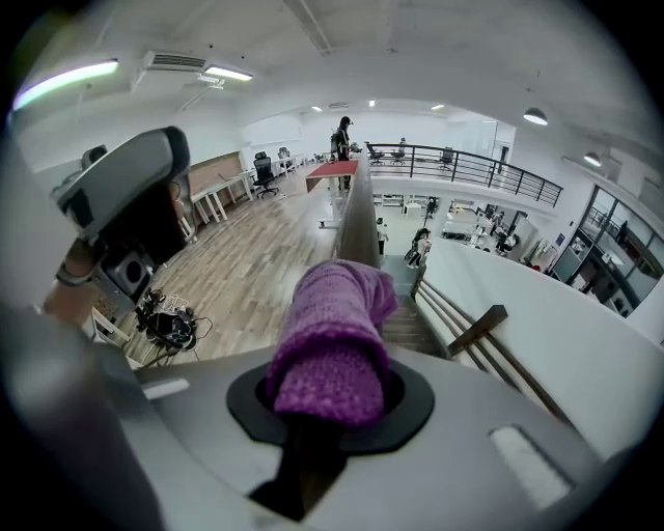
Input: What's the camera depth reading for the point at (x=274, y=335)? (Unit: m)
Output: about 1.11m
Input: What's the camera depth reading for the point at (x=257, y=311)? (Unit: m)
Output: about 1.28m
Input: What's the camera depth reading for the point at (x=418, y=303)? (Unit: m)
Output: about 3.25m
